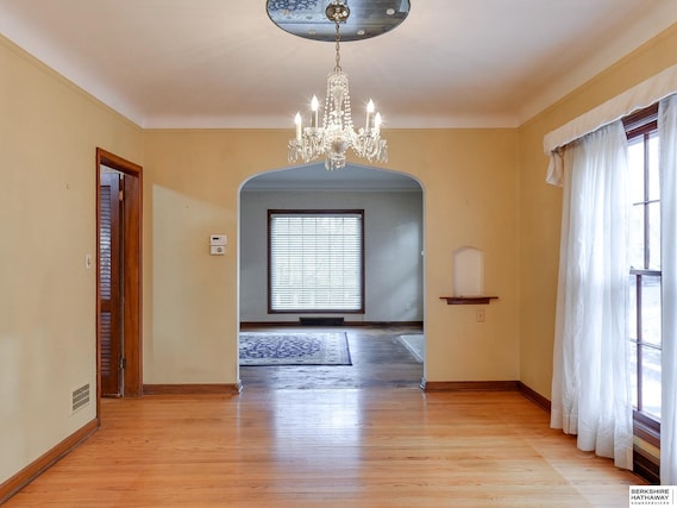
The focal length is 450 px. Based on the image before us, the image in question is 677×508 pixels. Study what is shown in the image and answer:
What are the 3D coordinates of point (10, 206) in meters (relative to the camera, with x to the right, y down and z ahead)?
(-1.88, -0.27, 2.53)

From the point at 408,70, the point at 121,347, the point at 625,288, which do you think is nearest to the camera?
the point at 625,288

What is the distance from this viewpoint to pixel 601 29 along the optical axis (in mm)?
2726

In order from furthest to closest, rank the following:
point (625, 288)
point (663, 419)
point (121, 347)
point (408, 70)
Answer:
point (121, 347)
point (408, 70)
point (625, 288)
point (663, 419)

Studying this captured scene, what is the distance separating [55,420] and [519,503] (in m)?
2.95

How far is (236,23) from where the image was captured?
2.62 m

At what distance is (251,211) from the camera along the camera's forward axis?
8.59 metres

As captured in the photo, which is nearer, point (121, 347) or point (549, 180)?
point (549, 180)

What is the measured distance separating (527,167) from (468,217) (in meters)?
0.71

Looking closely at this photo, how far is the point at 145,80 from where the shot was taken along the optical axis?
136 inches

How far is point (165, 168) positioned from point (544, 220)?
11.8 feet

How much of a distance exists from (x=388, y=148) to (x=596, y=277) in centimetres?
227

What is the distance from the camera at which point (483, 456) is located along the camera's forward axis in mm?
3037

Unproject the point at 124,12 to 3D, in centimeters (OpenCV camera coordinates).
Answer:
(-120, -135, 248)

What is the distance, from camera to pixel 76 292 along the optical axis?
3220mm

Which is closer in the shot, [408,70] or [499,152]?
[408,70]

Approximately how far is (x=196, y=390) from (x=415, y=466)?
7.98 feet

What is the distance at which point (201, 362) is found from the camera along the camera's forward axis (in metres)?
4.40

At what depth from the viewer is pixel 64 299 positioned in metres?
3.07

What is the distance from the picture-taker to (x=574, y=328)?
124 inches

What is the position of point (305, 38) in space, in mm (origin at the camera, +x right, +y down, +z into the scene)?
(-208, -1343, 2773)

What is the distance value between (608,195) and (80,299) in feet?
12.2

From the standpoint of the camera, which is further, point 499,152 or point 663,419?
point 499,152
